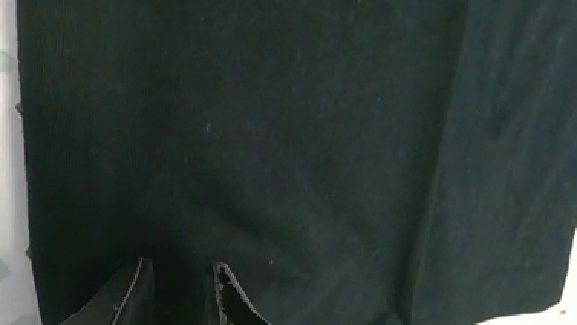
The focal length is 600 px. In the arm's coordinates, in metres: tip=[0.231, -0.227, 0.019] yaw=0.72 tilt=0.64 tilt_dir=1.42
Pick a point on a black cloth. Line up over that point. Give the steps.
Black cloth: at (331, 32)
Going straight down, the gripper lands at: (159, 250)
Offset right in the image ≈ 0.053 m
Offset up in the image ≈ 0.051 m
Image right, in the arm's axes = (cos(yaw), sin(yaw)) = (cos(0.72), sin(0.72)) = (0.752, 0.659)
Image up, in the arm's axes = (-sin(yaw), cos(yaw)) = (-0.659, 0.752)
Move = offset right × image right + offset up × image up = 0.053 × (0.752, 0.659) + 0.051 × (-0.659, 0.752) = (0.006, 0.073) m
Goal = tip + move = (0.231, -0.227) + (0.006, 0.073) = (0.237, -0.154) m
Distance to move = √(0.006² + 0.073²) = 0.073 m
Lined up before moving (within 0.02 m)? 0.073 ≥ 0.02, so no
